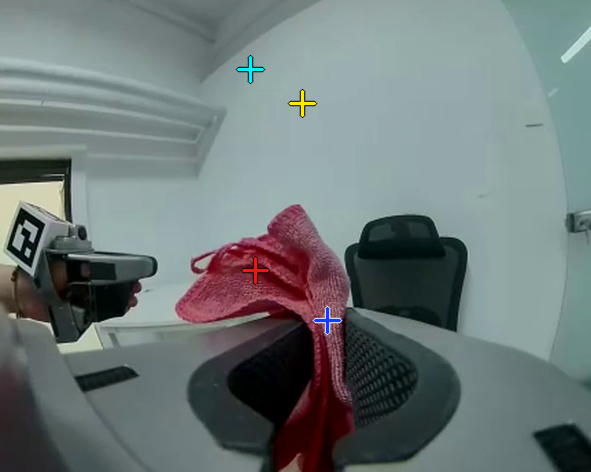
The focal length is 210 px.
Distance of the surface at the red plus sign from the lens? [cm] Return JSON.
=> {"estimate_cm": 12}
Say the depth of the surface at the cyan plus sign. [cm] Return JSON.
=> {"estimate_cm": 127}
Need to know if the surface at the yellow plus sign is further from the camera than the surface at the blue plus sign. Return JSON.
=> {"estimate": true}
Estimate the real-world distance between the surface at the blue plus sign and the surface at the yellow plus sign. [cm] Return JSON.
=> {"estimate_cm": 126}
